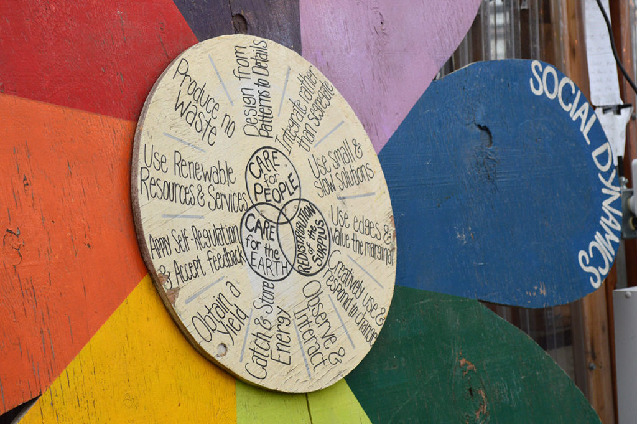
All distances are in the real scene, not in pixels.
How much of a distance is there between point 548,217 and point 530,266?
13 cm

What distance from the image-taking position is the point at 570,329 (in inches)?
84.0

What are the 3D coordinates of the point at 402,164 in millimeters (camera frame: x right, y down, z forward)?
(162, -92, 1244)

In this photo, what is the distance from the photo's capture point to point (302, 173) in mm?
1053

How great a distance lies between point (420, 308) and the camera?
1230 millimetres

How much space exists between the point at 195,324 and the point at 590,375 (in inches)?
66.2

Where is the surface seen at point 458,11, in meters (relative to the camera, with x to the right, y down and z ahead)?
(0.30, -0.43, 1.38)

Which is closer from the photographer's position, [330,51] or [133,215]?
[133,215]

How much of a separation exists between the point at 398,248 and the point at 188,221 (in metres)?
0.46

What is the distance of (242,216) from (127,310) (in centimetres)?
22

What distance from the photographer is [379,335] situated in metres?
1.17

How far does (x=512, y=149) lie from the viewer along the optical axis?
1413 millimetres

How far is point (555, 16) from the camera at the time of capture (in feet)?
6.81

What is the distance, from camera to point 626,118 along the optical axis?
7.36 feet

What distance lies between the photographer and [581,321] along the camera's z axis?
2133 millimetres

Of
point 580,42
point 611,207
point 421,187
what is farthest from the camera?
point 580,42

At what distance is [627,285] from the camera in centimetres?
233

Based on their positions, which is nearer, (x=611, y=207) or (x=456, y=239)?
(x=456, y=239)

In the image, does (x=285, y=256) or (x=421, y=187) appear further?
(x=421, y=187)

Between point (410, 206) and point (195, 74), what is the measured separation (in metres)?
0.51

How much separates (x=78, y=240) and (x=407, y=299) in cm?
63

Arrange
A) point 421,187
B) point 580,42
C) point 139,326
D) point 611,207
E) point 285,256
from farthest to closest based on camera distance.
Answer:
point 580,42 → point 611,207 → point 421,187 → point 285,256 → point 139,326

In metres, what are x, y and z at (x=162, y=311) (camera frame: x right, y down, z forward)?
(-0.21, 0.14, 0.88)
